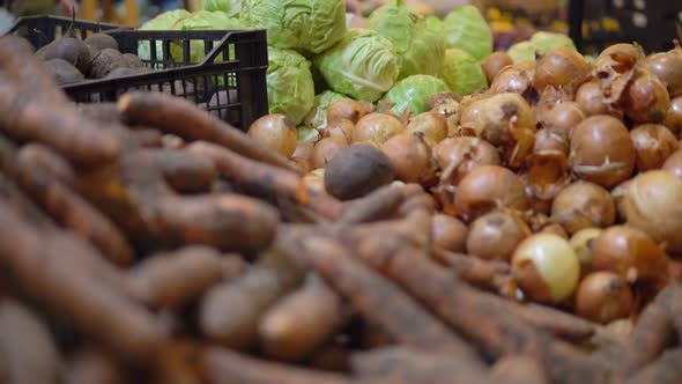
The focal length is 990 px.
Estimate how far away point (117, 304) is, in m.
0.882
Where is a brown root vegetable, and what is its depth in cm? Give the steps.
Pixel: (192, 124)
Edges: (120, 98), (291, 165)
Size in the image = √((291 − 120)² + (165 − 98)²) = 184 px
Physical size ≈ 20.4 cm
Distance = focal length × physical size / size in the image = 990 × 20.4 / 184 = 109.8 cm
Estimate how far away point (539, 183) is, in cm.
124.2
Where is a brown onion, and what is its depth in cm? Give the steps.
Pixel: (503, 124)
Edges: (473, 103), (532, 145)
Size in the image = √((532 − 473)² + (145 − 103)²) = 72 px
Physical size ≈ 9.2 cm
Distance = focal length × physical size / size in the image = 990 × 9.2 / 72 = 126.5 cm
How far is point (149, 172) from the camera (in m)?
0.983
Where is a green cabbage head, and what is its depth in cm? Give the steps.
Pixel: (360, 65)
Edges: (316, 66), (397, 65)
Size in the image = √((397 − 316)² + (66 − 65)²) = 81 px
Physical size ≈ 15.2 cm
Distance = focal length × physical size / size in the image = 990 × 15.2 / 81 = 185.8 cm
